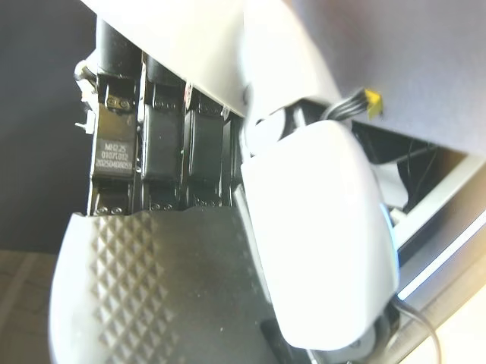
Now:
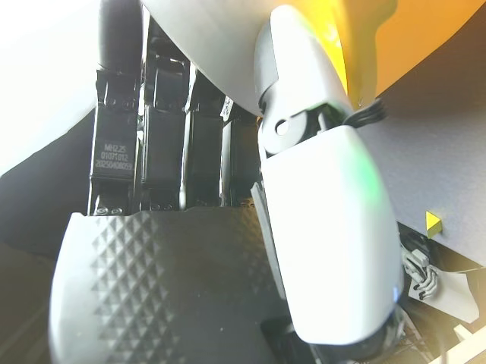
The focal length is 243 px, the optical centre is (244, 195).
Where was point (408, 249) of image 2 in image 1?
hidden
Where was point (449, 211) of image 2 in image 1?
[389, 83]
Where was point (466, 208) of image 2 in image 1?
[409, 73]
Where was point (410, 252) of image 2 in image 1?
hidden
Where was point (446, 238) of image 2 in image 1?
[385, 118]
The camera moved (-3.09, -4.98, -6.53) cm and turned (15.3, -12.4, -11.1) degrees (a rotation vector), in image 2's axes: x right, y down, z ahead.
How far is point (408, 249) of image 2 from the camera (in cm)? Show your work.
In image 1: hidden, so can't triangulate
Estimated depth ≈ 112.7 cm
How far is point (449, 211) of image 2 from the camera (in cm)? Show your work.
In image 1: (389, 83)
Lens distortion: too large to triangulate
Estimated depth ≈ 36.5 cm
